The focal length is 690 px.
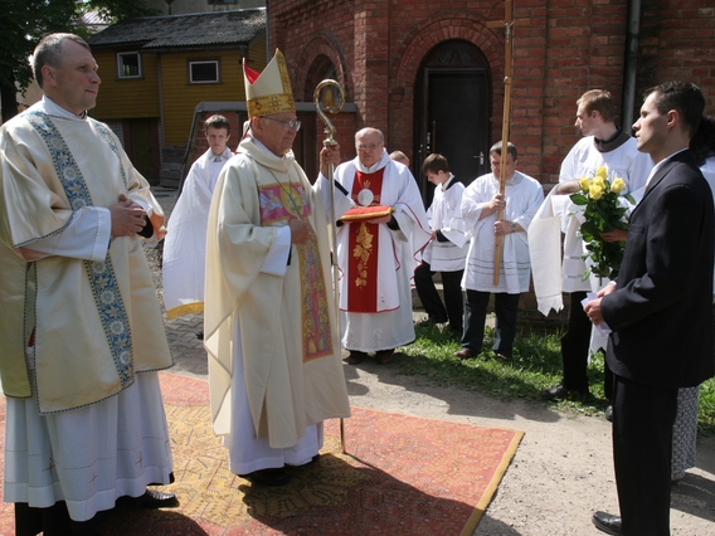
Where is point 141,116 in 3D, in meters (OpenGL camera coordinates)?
(-9.15, 6.43, -29.33)

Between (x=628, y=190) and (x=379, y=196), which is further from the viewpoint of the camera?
(x=379, y=196)

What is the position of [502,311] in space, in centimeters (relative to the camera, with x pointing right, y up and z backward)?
(130, -39, -619)

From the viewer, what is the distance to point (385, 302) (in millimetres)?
6224

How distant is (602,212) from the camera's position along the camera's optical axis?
369 cm

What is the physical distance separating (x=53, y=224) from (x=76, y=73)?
711mm

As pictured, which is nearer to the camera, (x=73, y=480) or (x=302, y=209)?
(x=73, y=480)

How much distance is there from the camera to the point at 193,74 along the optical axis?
2752cm

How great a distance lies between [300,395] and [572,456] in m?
1.79

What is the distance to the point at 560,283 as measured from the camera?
512 cm

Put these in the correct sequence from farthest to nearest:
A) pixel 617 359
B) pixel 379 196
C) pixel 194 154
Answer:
pixel 194 154, pixel 379 196, pixel 617 359

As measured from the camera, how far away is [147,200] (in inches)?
141

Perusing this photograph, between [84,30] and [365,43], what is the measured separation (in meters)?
29.0

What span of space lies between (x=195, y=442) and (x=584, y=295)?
288cm

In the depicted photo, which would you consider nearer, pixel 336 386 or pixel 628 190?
pixel 336 386

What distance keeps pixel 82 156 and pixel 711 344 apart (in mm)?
2906

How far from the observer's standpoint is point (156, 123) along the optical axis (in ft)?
97.4

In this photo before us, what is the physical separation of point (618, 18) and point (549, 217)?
10.5 feet

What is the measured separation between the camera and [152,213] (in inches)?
140

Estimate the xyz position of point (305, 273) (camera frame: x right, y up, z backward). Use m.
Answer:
(-0.30, -0.03, -3.92)

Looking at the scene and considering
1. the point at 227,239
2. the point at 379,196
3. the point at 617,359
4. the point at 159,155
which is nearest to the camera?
the point at 617,359

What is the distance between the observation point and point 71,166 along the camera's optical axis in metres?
3.16

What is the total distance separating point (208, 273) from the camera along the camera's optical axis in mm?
3808
